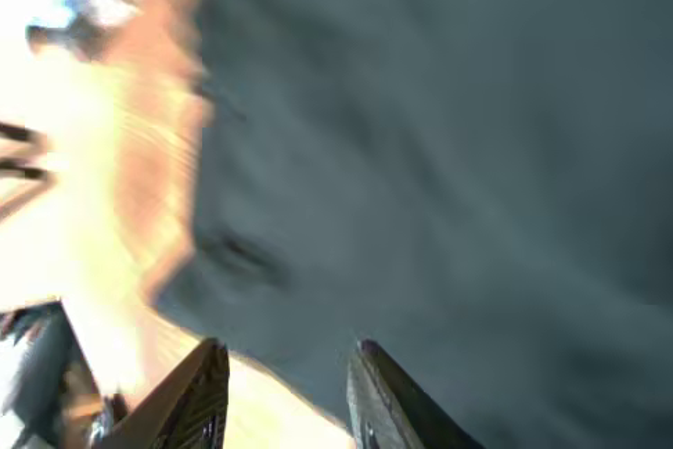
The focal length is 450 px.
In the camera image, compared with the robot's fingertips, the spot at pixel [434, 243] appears higher.
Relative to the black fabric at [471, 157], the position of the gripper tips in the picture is lower.
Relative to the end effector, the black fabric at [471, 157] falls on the right.
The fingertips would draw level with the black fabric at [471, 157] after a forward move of 9.4 cm.
